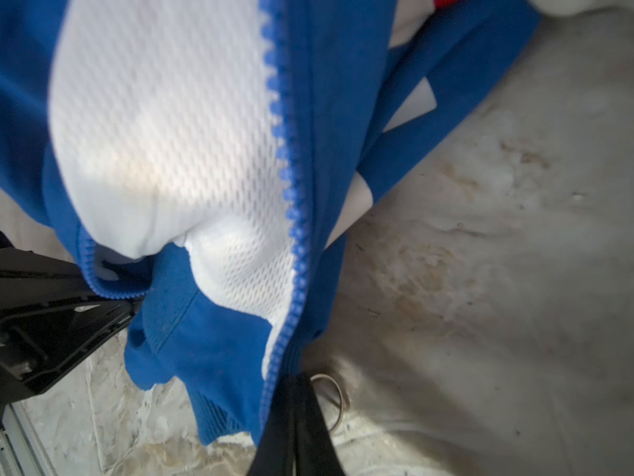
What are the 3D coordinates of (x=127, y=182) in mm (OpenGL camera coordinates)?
(-39, 11, -52)

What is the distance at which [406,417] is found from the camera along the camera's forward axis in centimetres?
10.8

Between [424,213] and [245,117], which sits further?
[424,213]

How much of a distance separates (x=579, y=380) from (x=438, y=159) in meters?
0.08

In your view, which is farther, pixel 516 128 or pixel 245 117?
pixel 516 128

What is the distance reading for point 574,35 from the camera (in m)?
0.09

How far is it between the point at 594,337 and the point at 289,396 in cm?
9.5

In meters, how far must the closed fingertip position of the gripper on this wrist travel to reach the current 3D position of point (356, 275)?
0.05

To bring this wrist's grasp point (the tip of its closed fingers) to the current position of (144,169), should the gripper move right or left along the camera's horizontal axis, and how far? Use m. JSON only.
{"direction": "left", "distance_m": 0.025}

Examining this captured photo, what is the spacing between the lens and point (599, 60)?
9.1cm

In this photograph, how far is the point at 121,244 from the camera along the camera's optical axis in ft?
0.22

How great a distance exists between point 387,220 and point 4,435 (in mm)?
428

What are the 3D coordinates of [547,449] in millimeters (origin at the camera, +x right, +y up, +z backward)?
(73, -63, -92)

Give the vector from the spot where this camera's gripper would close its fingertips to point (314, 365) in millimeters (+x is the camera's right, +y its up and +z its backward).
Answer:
(7, -5, -30)

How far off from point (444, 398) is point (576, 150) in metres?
0.09

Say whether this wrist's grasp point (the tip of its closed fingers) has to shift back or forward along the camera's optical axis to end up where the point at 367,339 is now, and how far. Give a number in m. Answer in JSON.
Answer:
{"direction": "forward", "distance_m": 0.021}

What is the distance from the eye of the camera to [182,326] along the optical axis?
0.09 m

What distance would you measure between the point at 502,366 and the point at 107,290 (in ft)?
0.49

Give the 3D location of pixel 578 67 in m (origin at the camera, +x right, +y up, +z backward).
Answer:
(0.083, 0.051, -0.093)

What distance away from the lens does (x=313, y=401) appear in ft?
0.26

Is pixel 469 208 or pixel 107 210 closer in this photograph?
pixel 107 210

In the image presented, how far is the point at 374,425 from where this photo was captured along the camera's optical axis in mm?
113

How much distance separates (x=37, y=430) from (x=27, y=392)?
17.5 centimetres

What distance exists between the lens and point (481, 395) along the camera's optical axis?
99mm

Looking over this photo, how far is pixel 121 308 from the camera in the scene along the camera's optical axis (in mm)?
143
